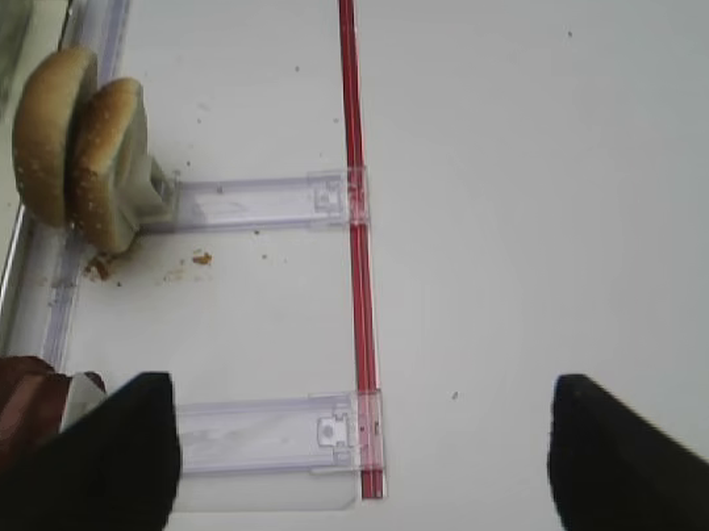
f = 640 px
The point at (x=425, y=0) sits 45.9 cm from the camera.
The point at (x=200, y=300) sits 35.7 cm from the camera.
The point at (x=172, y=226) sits 37.9 cm from the camera.
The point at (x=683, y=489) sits 7.9 cm from the camera.
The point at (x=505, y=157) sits 39.4 cm from the camera.
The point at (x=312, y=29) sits 45.0 cm from the camera.
